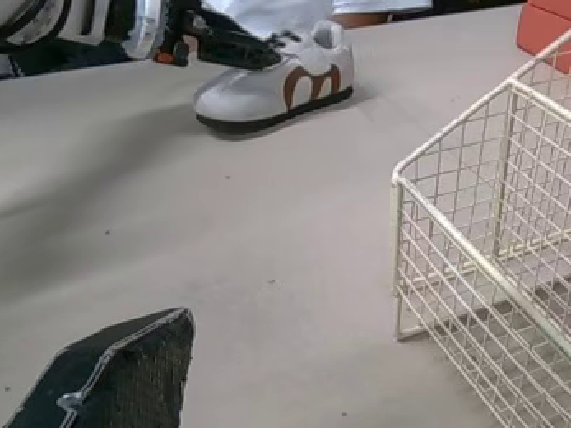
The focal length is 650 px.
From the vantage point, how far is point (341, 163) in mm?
506

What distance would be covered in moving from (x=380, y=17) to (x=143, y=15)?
53.6 cm

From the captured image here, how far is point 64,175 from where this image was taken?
51.6cm

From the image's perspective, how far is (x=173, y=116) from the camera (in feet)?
1.945

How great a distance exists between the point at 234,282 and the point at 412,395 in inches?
5.38

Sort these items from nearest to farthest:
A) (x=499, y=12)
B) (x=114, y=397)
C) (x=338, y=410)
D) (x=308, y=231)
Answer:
(x=114, y=397)
(x=338, y=410)
(x=308, y=231)
(x=499, y=12)

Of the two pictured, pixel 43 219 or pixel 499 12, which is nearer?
pixel 43 219

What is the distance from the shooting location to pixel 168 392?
9.3 cm

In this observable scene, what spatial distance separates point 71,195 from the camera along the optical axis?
49.3 cm

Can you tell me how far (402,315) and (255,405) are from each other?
0.327 ft

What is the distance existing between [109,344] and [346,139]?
1.546 ft

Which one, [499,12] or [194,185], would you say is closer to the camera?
[194,185]

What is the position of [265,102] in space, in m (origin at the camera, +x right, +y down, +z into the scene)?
(-0.015, -0.091, 0.539)

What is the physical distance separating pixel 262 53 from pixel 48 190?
196 mm

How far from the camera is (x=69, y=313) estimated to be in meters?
0.390

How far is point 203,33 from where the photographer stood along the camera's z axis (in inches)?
20.51

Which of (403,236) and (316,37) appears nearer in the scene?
(403,236)

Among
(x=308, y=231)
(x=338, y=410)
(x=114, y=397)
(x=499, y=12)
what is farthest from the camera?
(x=499, y=12)

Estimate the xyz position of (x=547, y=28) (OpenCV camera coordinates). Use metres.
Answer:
(0.275, -0.197, 0.650)

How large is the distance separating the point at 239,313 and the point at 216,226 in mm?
89

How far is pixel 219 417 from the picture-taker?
317mm

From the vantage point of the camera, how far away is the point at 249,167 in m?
0.508

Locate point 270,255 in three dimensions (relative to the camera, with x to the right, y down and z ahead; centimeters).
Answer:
(-0.9, 2.8, 41.6)
